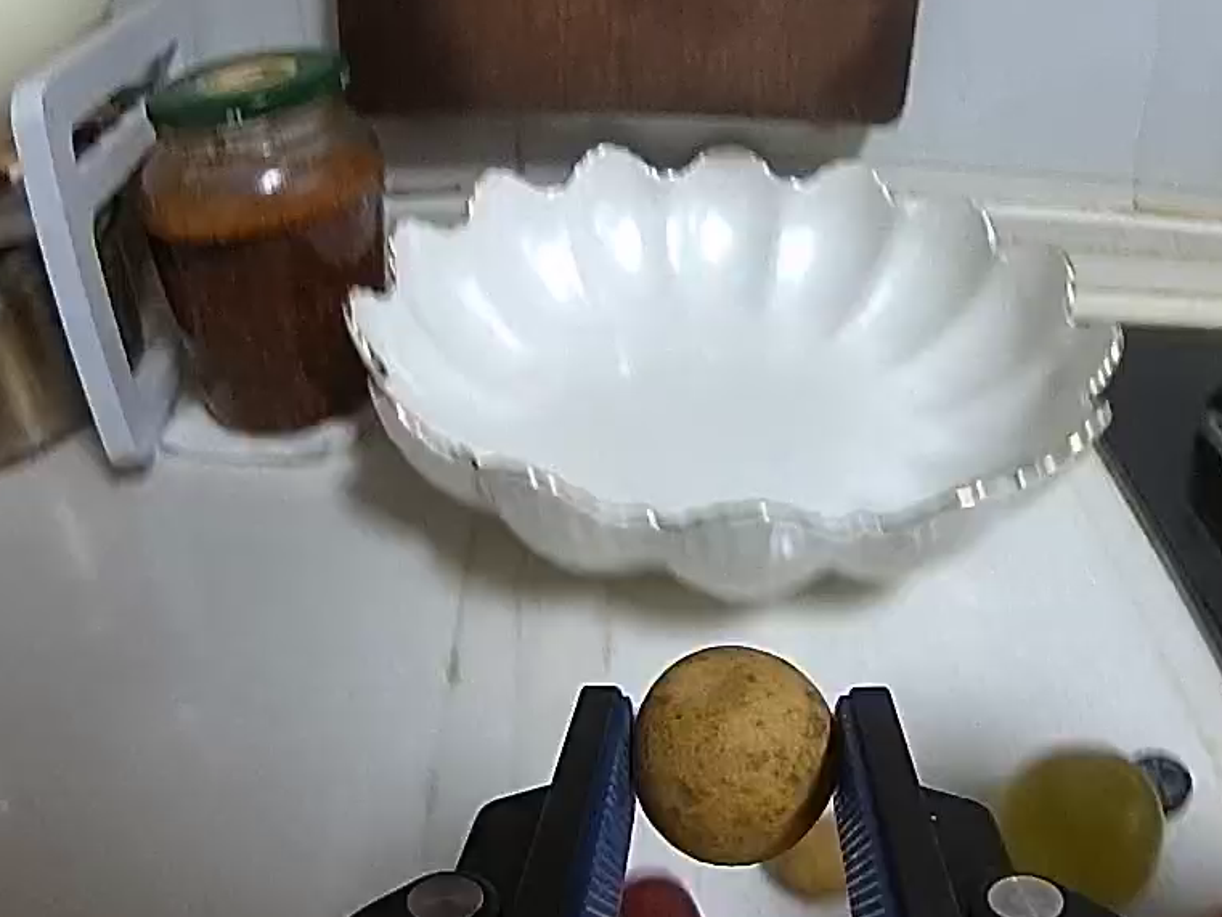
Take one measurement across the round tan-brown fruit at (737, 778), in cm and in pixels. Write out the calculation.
Physical span ≈ 2.7 cm
Edges: (737, 646), (737, 866)
Span in pixels = 866 - 646 = 220 px
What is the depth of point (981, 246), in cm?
43.0
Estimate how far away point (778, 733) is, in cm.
11.1
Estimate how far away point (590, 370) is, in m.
0.42
